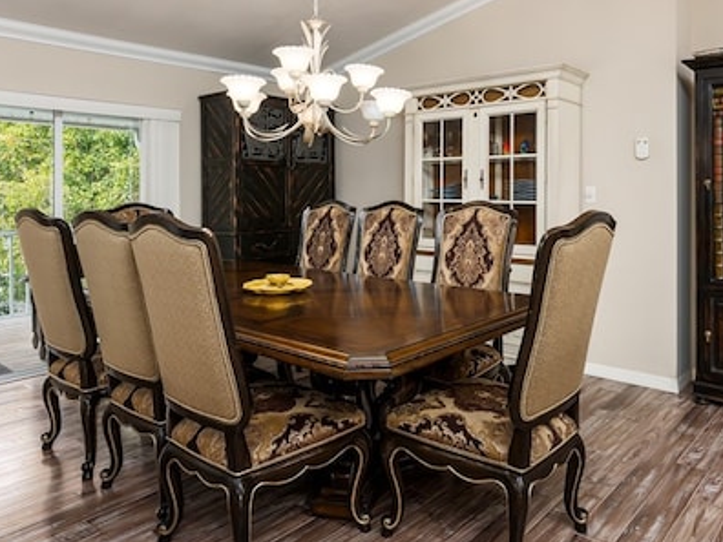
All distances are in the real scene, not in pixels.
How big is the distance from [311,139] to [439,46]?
97.4 inches

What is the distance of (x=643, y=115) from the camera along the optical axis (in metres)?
3.80

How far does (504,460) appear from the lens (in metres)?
1.93

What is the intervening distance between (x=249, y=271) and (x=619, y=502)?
2.23 m

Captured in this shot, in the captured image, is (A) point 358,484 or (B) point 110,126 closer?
(A) point 358,484

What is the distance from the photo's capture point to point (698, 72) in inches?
135

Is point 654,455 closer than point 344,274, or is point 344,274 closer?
point 654,455

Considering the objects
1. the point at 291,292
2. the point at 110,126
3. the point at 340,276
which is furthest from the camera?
the point at 110,126

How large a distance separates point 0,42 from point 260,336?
10.6 ft

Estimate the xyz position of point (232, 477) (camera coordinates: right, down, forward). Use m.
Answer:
(-0.39, 0.62, 1.91)

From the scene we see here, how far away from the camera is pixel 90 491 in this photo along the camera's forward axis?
2654 mm

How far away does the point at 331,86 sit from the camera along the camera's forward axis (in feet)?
8.40

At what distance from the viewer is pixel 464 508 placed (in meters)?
2.45

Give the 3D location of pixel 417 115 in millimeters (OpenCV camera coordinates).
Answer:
(427, -1180, 4576)

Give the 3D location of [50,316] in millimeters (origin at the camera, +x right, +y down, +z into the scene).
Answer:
(-1423, 204, 2889)

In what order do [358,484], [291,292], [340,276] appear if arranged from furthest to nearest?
[340,276]
[291,292]
[358,484]

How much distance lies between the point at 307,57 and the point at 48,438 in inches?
86.4

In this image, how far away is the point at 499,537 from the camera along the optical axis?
88.3 inches

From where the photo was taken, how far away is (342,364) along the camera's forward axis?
1.74 meters

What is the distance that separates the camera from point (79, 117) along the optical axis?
4.85 meters

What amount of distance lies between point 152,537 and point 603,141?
3453 millimetres

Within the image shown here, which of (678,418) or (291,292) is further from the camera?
(678,418)

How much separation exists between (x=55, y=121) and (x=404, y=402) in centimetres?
386
